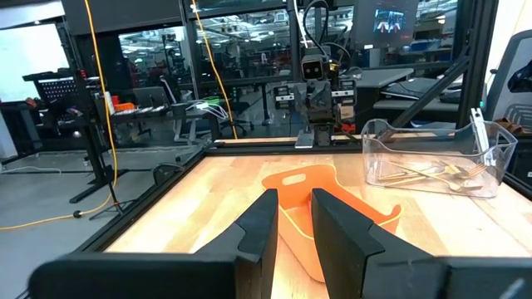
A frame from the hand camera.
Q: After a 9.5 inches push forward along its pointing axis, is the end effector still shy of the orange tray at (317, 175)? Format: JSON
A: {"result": true}
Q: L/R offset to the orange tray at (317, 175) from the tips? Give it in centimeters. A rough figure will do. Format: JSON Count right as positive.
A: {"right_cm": 8}
